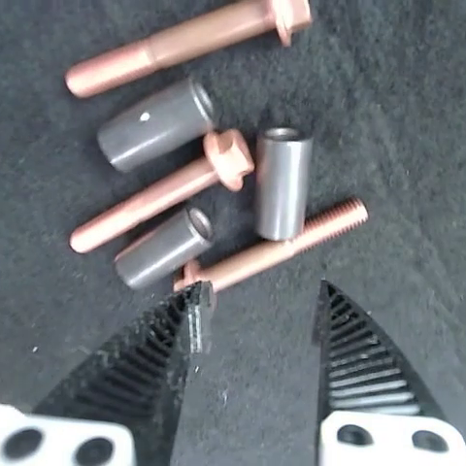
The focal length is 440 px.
open gripper how much for the grey sleeve in mm?
Answer: 19 mm
What is the maximum extent of the grey sleeve?
(A) 17 mm
(B) 40 mm
(C) 27 mm
Answer: B
